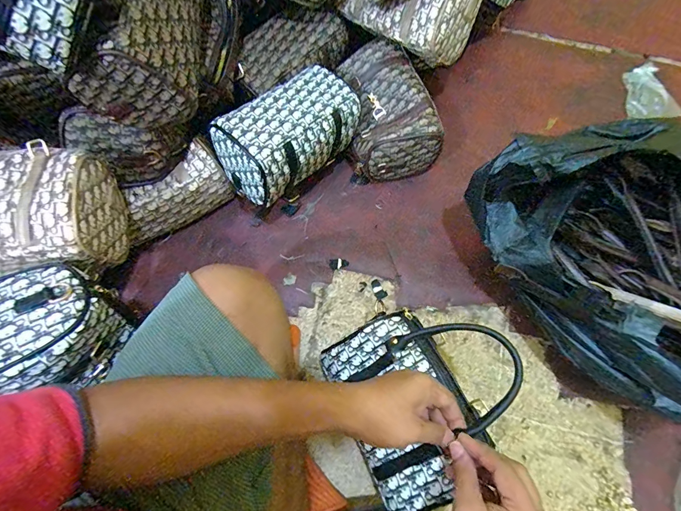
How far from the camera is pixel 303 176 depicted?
60.5cm

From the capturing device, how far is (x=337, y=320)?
60.4 centimetres

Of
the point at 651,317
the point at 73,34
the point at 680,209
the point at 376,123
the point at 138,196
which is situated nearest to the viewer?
the point at 73,34

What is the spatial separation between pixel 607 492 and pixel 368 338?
0.446 metres

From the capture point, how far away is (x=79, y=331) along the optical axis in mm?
382

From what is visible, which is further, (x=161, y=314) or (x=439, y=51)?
(x=439, y=51)

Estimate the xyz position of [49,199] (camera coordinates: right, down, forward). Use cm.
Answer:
(-35.2, -6.8, 42.9)

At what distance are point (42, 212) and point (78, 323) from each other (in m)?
0.153

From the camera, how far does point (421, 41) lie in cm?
58.4

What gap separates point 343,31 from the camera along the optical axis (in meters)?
0.654

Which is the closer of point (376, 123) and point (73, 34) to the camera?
point (73, 34)

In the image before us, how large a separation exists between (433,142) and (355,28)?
0.881 feet

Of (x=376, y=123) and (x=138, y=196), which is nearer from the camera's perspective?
(x=138, y=196)

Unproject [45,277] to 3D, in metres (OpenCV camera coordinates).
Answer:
(-0.339, 0.026, 0.407)

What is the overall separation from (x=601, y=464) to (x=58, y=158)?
88.7 centimetres

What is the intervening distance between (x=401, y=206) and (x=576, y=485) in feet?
1.695

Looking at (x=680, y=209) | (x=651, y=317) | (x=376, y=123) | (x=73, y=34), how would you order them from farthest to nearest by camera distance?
(x=376, y=123) > (x=680, y=209) > (x=651, y=317) > (x=73, y=34)

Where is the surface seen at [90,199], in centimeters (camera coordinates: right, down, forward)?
(-32.3, -7.2, 45.8)

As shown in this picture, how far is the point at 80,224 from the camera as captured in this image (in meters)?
0.430

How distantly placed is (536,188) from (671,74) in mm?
599

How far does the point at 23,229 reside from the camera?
0.424 metres

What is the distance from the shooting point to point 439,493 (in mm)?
378

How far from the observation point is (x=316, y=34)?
642mm
